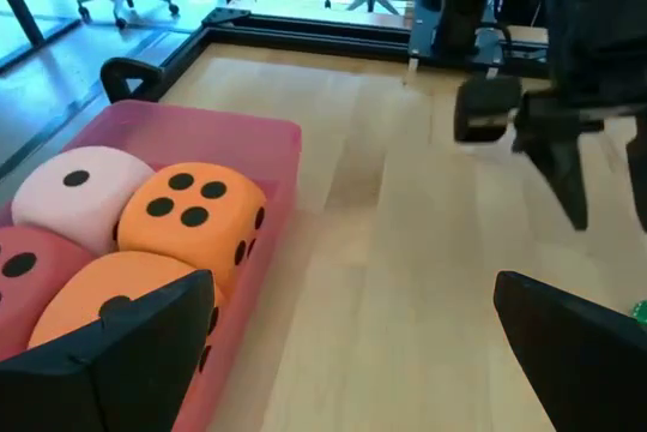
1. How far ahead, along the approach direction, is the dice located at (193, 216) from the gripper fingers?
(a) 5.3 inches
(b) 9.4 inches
(a)
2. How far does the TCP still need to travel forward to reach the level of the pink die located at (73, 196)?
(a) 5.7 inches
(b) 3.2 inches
(a)
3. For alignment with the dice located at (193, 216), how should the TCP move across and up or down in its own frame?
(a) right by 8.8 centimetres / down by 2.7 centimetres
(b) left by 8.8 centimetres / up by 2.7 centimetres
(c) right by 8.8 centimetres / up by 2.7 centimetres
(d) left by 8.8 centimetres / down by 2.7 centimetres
(d)
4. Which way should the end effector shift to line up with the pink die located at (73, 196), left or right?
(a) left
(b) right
(a)
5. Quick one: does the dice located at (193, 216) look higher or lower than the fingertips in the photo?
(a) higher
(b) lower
(a)
